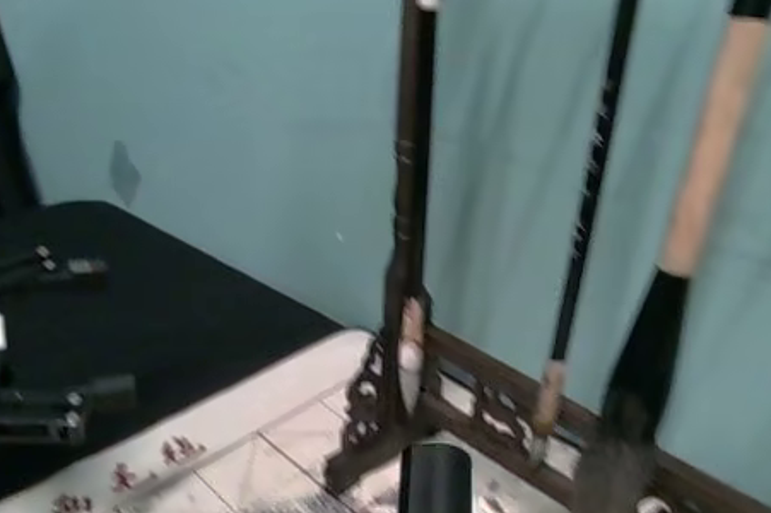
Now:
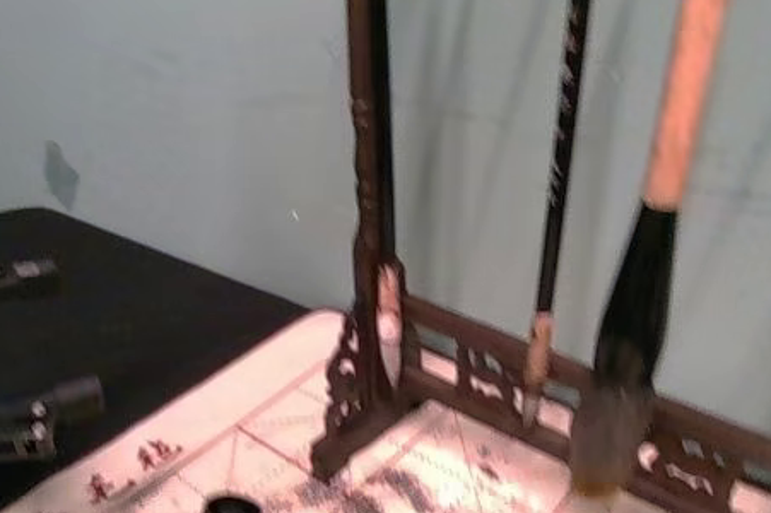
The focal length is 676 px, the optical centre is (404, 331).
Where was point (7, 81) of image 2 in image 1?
[85, 81]
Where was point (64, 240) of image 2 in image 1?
[119, 235]
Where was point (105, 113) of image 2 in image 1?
[170, 121]
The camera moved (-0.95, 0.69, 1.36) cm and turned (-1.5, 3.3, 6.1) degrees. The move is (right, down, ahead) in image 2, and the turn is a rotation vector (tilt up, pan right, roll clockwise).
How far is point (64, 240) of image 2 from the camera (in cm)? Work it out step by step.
Match in image 1: (119, 235)
Lens distortion: small
With the camera's turn undone = (119, 235) rotated by (1.5, -3.3, -6.1) degrees = (61, 248)
Disparity in y = 248 - 240 = 8 px, too small to triangulate
Depth ~ 66.9 cm
